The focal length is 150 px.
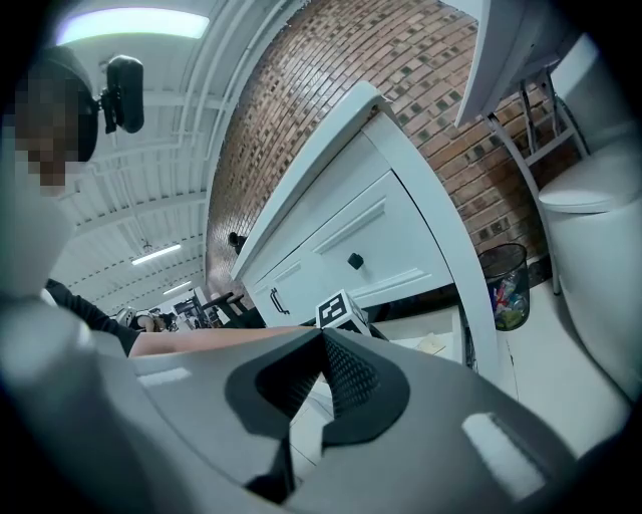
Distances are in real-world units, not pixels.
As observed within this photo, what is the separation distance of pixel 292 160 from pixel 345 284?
0.925 m

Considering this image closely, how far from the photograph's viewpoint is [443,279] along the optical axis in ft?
0.712

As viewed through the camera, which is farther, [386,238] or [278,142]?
[278,142]

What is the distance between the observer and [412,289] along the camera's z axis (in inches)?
10.16

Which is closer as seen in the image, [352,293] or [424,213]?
[424,213]

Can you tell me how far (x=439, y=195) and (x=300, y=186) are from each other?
0.269m

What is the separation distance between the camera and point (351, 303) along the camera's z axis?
0.235 meters

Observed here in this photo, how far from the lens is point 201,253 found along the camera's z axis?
3.677m

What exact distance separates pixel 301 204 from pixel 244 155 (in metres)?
1.407

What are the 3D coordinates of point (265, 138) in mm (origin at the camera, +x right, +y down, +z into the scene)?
(-457, -930, 986)

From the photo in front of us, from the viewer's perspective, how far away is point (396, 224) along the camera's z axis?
0.243 m

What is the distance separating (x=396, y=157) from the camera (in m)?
0.202

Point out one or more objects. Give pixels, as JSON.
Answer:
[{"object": "bin", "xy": [505, 284]}]

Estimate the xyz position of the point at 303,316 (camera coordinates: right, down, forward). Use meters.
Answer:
(-0.072, 0.230, 0.539)

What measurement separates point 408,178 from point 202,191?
352.8 cm

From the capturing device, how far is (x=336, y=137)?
8.73 inches

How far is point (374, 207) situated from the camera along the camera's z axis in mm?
256

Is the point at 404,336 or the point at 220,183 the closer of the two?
the point at 404,336
